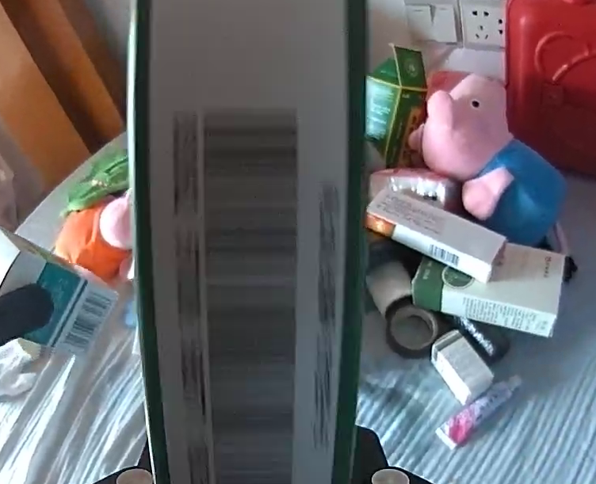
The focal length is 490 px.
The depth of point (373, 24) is 70.7 centimetres.
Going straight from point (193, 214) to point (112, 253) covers 61.0 centimetres.
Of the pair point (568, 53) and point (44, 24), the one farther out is point (44, 24).
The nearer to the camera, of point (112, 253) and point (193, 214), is point (193, 214).
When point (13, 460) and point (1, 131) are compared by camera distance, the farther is point (1, 131).
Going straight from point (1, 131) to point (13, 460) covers 123.6 centimetres.
